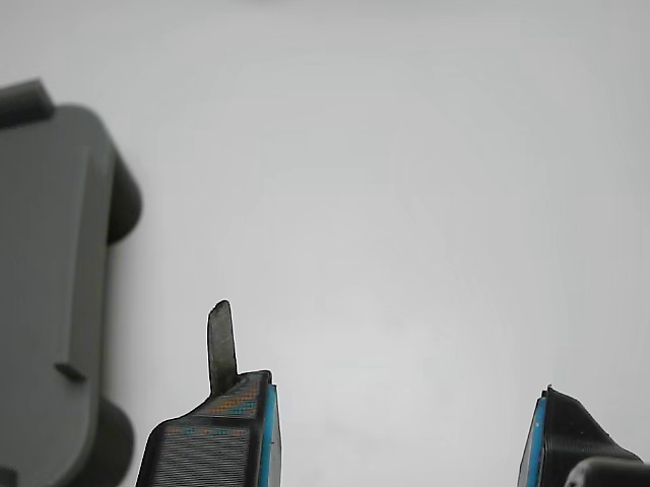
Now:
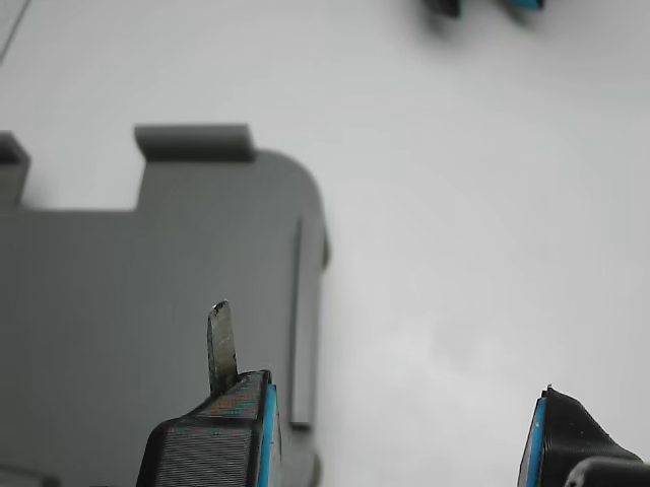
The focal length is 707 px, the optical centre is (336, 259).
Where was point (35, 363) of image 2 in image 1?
out of view
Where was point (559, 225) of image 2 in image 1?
[377, 149]
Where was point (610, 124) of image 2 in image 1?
[436, 42]
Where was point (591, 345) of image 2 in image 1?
[425, 268]
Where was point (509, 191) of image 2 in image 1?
[320, 123]
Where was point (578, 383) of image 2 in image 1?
[413, 311]
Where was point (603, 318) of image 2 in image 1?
[437, 237]
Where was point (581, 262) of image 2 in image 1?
[405, 182]
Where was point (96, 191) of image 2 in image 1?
out of view
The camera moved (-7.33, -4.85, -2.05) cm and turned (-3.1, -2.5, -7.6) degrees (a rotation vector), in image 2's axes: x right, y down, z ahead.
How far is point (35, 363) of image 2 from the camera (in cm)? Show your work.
Match in image 1: out of view, so can't triangulate
Depth ≈ 27.8 cm
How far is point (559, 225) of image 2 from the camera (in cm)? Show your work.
Match in image 1: (377, 149)
Lens distortion: too large to triangulate
Depth ≈ 34.8 cm
